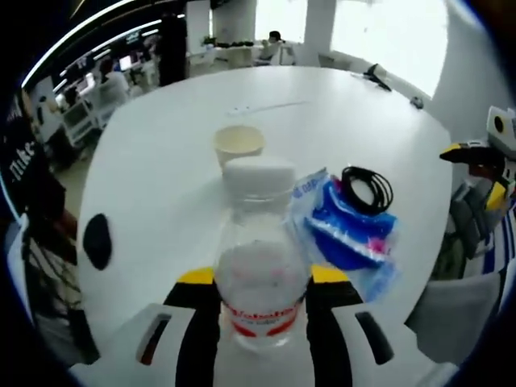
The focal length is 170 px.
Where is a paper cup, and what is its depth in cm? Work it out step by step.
Position in the image: (239, 147)
Edges: (215, 146), (263, 136)
Size in pixels = sqrt((263 - 215)^2 + (146 - 136)^2) = 49 px
Real size: about 6.6 cm
Distance from the camera = focal length * real size / size in pixels = 170 * 6.6 / 49 = 22.9 cm
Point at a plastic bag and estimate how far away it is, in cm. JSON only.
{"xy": [346, 237], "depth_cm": 19.6}
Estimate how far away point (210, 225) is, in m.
0.227
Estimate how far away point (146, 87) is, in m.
2.153
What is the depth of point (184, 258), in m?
0.196
